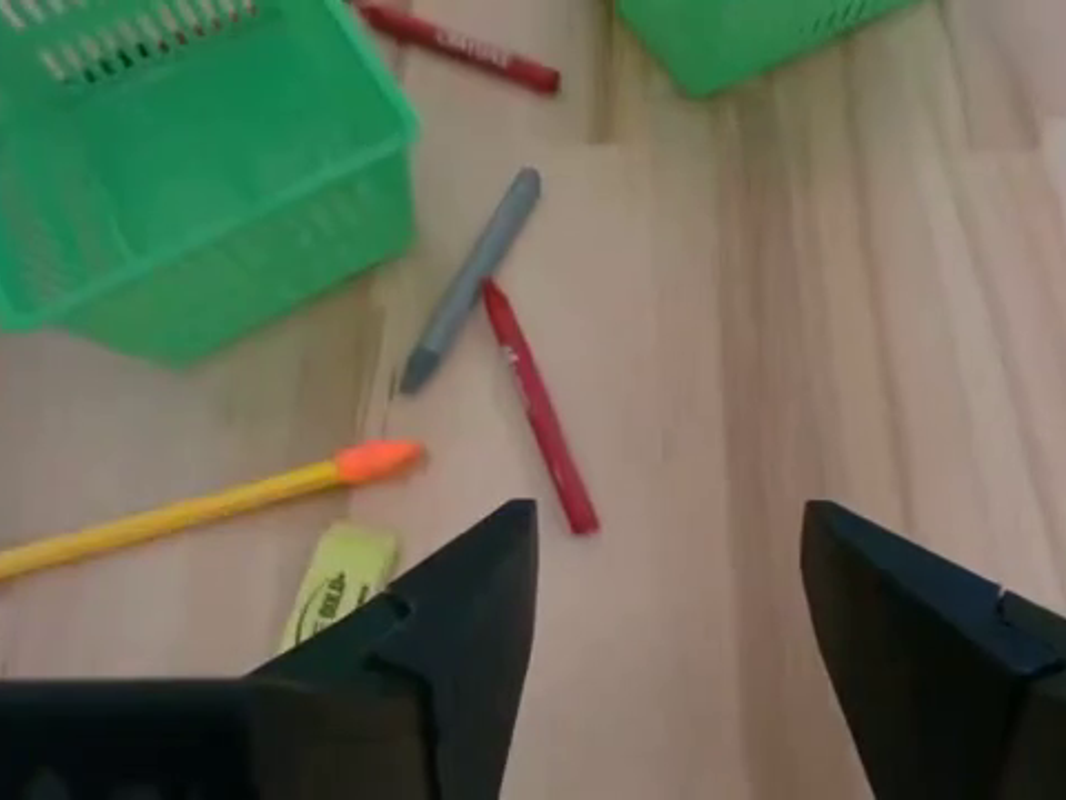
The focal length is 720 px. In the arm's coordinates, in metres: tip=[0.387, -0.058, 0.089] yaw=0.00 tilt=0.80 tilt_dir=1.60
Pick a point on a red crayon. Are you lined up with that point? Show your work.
Red crayon: at (542, 407)
Where the gripper would land if lowered vertically: (656, 624)
Error right in the image ≈ -0.032 m
Error up in the image ≈ 0.061 m
Image right, in the arm's axes = (cos(yaw), sin(yaw)) = (cos(0.00), sin(0.00)) = (1.000, 0.000)
Image up, in the arm's axes = (-sin(yaw), cos(yaw)) = (0.000, 1.000)
Move = error right · image right + error up · image up = -0.032 · (1.000, 0.000) + 0.061 · (0.000, 1.000) = (-0.032, 0.061) m
Goal = tip + move = (0.387, -0.058) + (-0.032, 0.061) = (0.355, 0.003) m
Length of the move = √((-0.032)² + 0.061²) = 0.069 m
Lined up (within 0.02 m)? 0.069 ≥ 0.02, so no
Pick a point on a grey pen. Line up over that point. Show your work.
Grey pen: at (469, 283)
Where the gripper would land if lowered vertically: (656, 624)
Error right in the image ≈ -0.057 m
Error up in the image ≈ 0.104 m
Image right, in the arm's axes = (cos(yaw), sin(yaw)) = (cos(0.00), sin(0.00)) = (1.000, 0.000)
Image up, in the arm's axes = (-sin(yaw), cos(yaw)) = (0.000, 1.000)
Move = error right · image right + error up · image up = -0.057 · (1.000, 0.000) + 0.104 · (0.000, 1.000) = (-0.057, 0.104) m
Goal = tip + move = (0.387, -0.058) + (-0.057, 0.104) = (0.330, 0.046) m
Length of the move = √((-0.057)² + 0.104²) = 0.119 m
Lined up already (within 0.02 m)? 0.119 ≥ 0.02, so no
